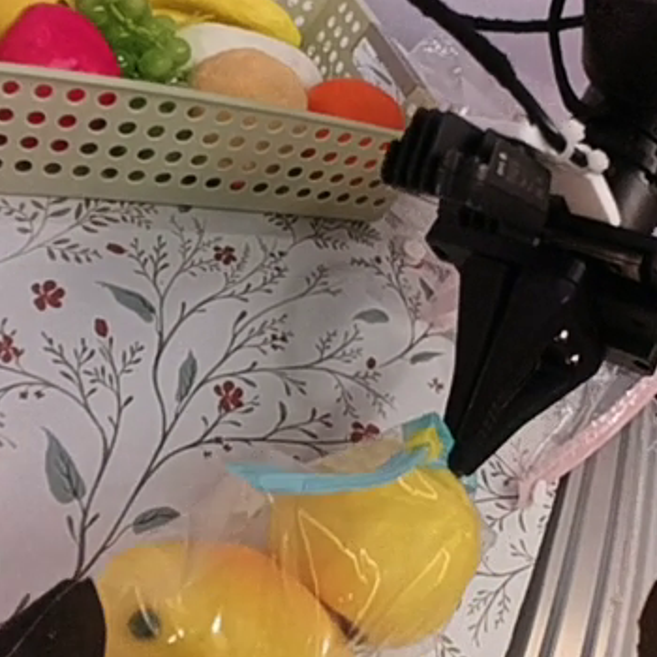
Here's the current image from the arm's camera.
how much to nudge the hand left or right for the pale basket at (44, 130)
Measure in meters. Left by 0.148 m.
How far from the tips of my gripper is the rounded bright yellow fruit at (218, 641) (meters)? 0.060 m.
how far ahead of the gripper tips is the pale basket at (44, 130) along its axis
Measure in meters. 0.202 m.
